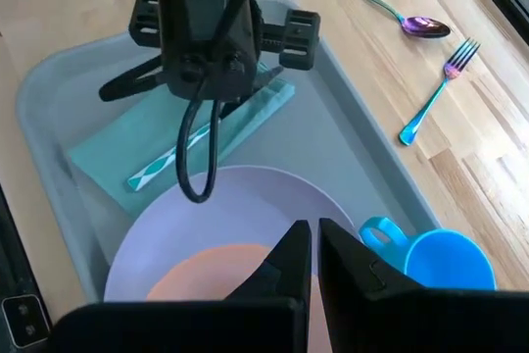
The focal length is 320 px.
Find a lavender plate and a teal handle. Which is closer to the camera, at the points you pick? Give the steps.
Lavender plate: pixel (263, 197), depth ≈ 34.8 cm
Teal handle: pixel (410, 128), depth ≈ 41.3 cm
Compare the depths: 34.8 < 41.3
Closer: lavender plate
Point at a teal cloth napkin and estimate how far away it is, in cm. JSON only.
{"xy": [123, 147], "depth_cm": 34.5}
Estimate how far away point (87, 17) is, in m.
0.391
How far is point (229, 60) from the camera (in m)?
0.195
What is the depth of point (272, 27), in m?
0.299
